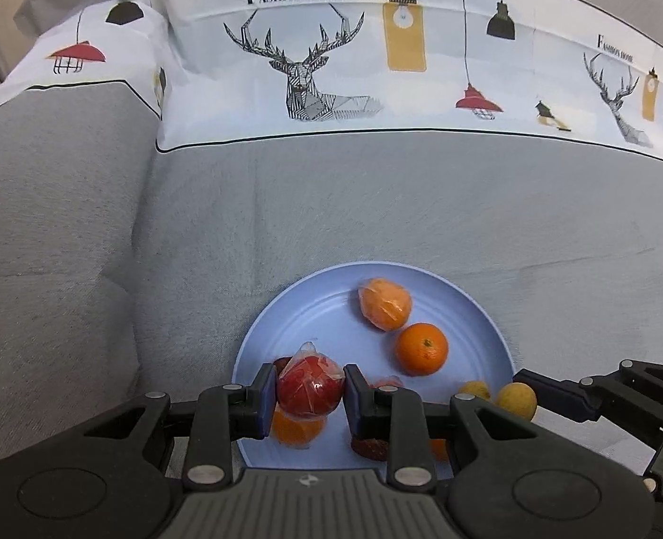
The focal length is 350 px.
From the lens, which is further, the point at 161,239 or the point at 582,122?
the point at 582,122

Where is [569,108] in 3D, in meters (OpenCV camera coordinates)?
(0.416, -0.284, 0.462)

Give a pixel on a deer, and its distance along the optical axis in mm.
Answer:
[303,75], 420 mm

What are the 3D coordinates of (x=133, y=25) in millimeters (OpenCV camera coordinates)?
(-238, -309, 308)

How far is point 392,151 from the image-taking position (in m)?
0.38

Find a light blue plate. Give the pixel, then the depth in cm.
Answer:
(313, 311), 25.5 cm

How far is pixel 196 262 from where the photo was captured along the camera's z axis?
0.28 metres

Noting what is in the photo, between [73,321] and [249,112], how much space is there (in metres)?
0.34

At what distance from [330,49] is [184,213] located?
0.30m

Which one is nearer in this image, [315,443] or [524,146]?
[315,443]

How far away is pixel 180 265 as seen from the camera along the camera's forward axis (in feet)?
0.93

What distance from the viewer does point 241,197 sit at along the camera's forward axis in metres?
0.33

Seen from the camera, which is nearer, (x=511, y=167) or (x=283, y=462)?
(x=283, y=462)

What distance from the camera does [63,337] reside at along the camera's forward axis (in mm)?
143

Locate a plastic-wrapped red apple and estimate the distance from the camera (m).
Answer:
[309, 390], 0.125 m

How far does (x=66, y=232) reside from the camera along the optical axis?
167 millimetres

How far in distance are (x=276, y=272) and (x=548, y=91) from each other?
0.54 meters

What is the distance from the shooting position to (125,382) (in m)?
0.20

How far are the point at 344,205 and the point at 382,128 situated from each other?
140 mm

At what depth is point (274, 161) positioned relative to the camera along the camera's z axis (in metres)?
0.36
